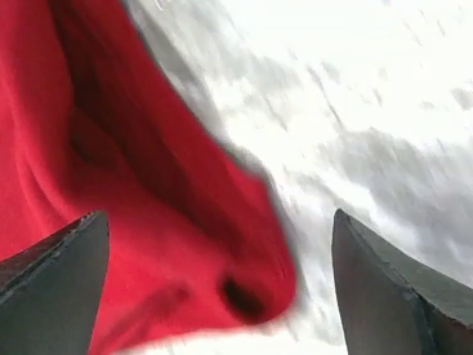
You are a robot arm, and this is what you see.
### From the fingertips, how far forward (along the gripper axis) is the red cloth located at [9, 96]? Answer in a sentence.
The red cloth located at [9, 96] lies ahead of the gripper tips, along the gripper axis, by 60 mm.

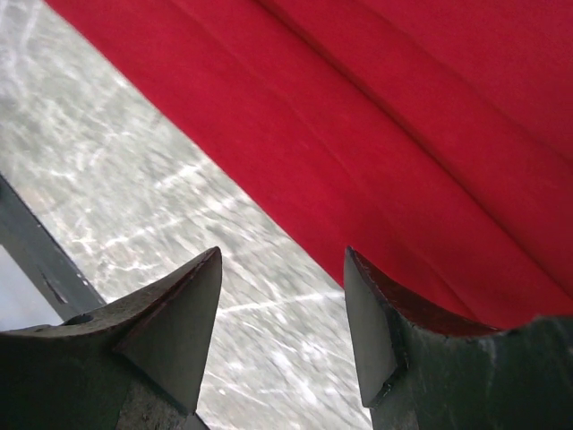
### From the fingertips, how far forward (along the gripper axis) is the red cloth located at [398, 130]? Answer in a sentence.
The red cloth located at [398, 130] lies ahead of the gripper tips, along the gripper axis, by 44 mm.

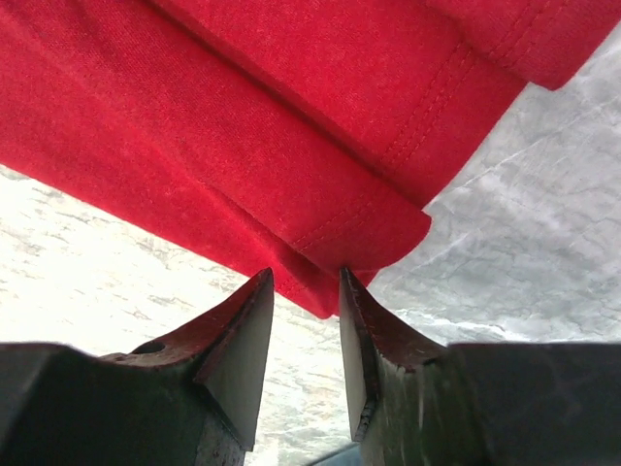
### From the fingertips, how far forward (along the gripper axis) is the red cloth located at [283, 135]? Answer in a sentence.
The red cloth located at [283, 135] lies ahead of the gripper tips, along the gripper axis, by 23 mm.

